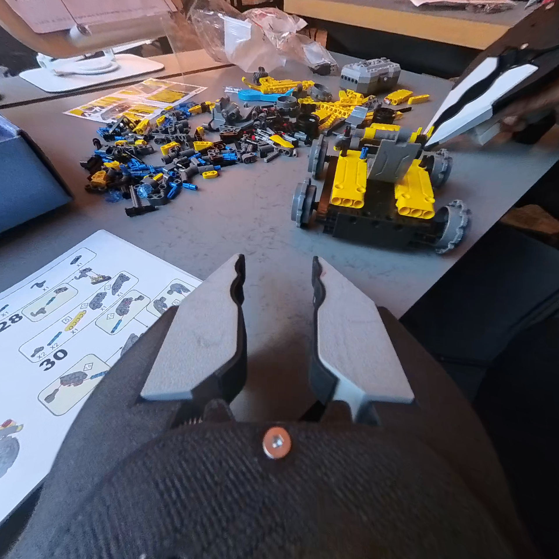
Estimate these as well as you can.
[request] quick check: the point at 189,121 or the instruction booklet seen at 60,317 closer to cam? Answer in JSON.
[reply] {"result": "instruction booklet seen at 60,317"}
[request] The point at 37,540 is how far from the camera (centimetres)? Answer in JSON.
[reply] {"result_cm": 4.1}
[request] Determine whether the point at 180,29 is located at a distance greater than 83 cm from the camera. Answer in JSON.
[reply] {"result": false}
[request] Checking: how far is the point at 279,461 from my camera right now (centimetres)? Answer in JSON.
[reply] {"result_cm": 4.7}
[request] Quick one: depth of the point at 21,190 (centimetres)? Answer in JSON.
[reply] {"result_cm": 18.1}
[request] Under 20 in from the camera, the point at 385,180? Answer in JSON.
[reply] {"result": true}
